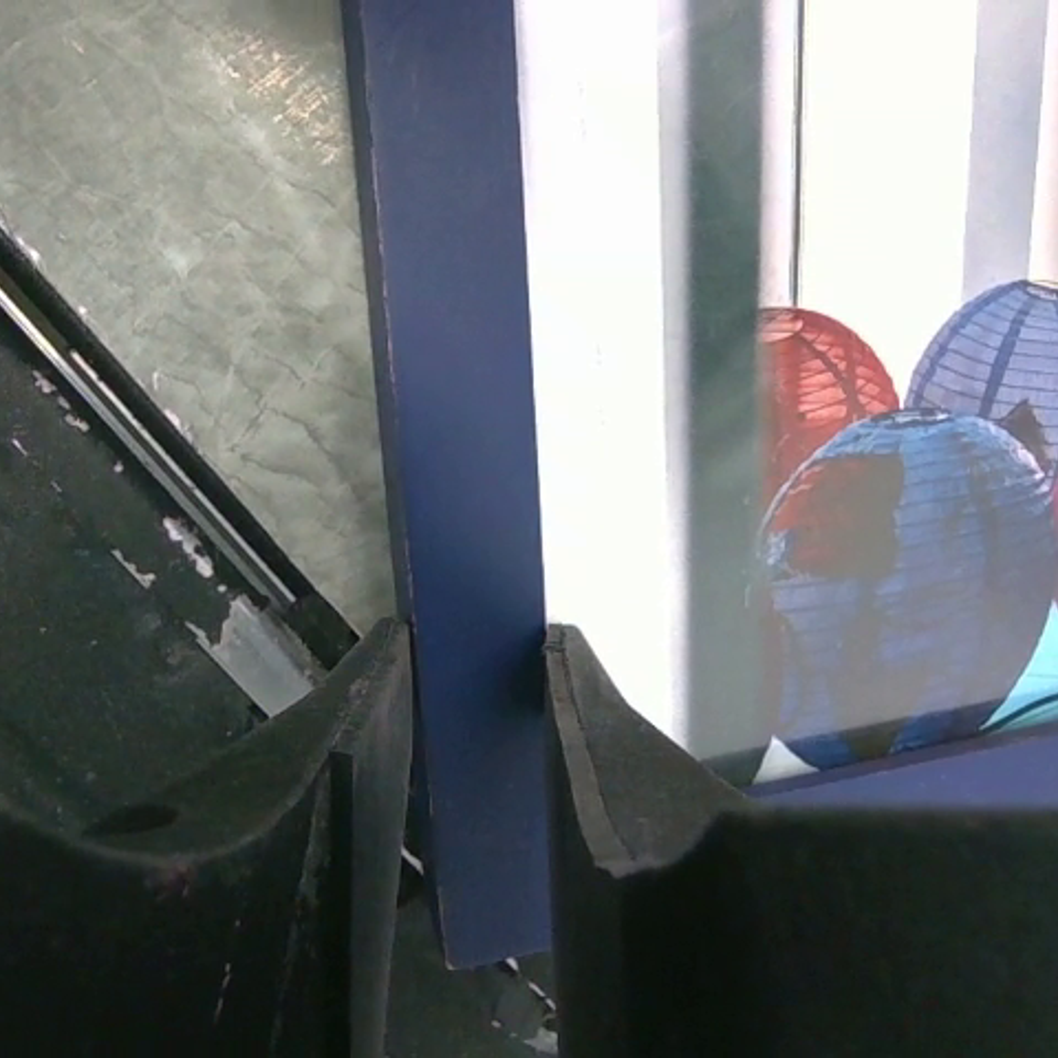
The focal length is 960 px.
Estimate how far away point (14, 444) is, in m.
0.139
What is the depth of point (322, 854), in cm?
7.8
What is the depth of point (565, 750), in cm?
9.5
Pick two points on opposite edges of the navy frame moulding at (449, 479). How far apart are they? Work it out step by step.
Actual span ≈ 2.2 cm
Endpoints: (389, 485), (536, 471)
Span in the image = √((536 − 389)² + (485 − 471)²) = 148 px
